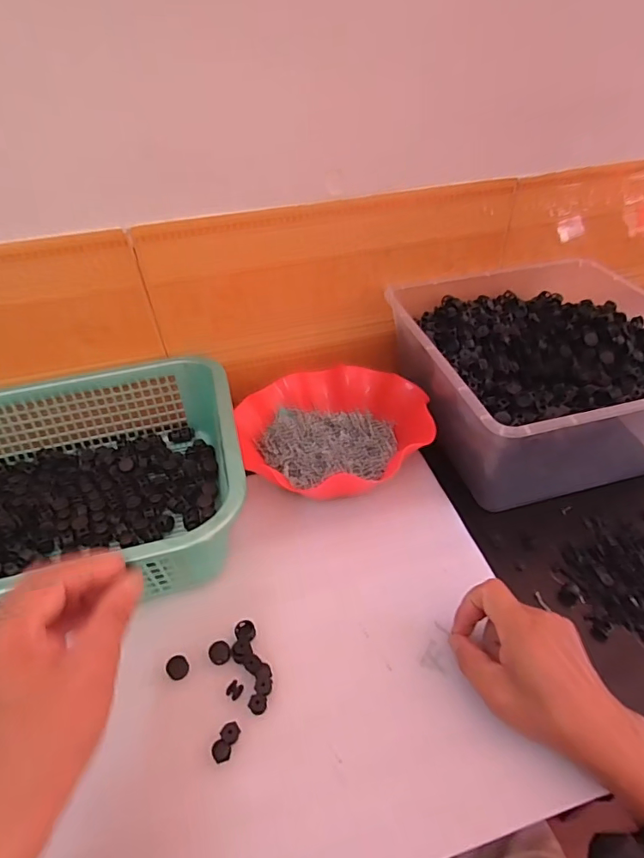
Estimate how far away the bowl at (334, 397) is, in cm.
56.6
